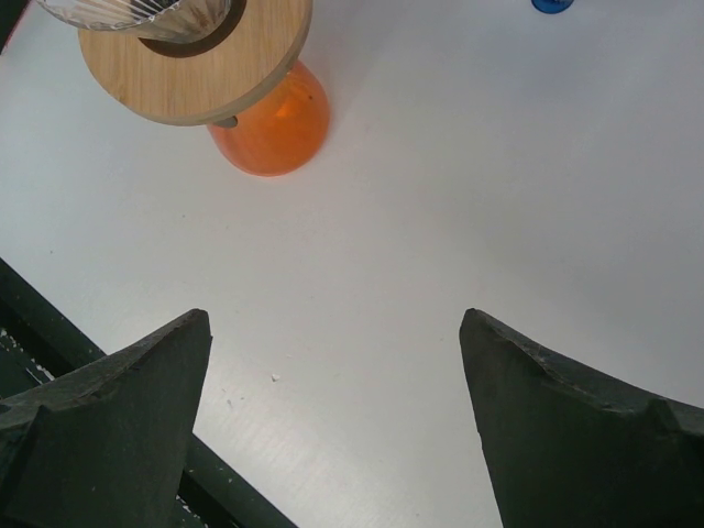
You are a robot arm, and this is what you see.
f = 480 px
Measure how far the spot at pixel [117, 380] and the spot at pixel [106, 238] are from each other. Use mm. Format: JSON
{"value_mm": 325}
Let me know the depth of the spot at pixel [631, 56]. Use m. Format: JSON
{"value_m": 0.334}
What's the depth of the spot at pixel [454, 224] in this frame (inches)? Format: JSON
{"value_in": 13.3}
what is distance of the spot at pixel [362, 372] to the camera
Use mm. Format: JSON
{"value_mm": 333}
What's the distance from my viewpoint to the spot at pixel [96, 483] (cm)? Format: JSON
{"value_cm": 7.7}
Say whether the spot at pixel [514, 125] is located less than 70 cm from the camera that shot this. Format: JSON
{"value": true}
